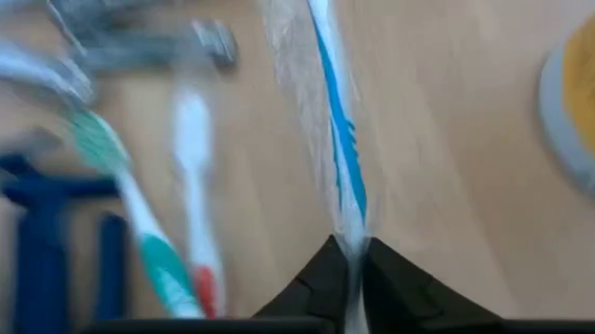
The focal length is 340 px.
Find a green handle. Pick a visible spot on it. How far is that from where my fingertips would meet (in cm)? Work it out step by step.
Where the fingertips would meet: at (350, 247), depth ≈ 10.9 cm
Green handle: at (164, 267), depth ≈ 13.3 cm
Forward = object depth - fingertip depth = 13.3 - 10.9 = 2.4 cm
Right of the fingertips ≈ -7.1 cm
Down from the fingertips ≈ 1.2 cm
Straight-line distance = sqrt(forward^2 + right^2 + down^2) = sqrt(2.4^2 + (-7.1)^2 + 1.2^2) = 7.6 cm
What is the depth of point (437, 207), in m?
0.161
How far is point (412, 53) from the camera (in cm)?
18.4
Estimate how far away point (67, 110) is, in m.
0.157
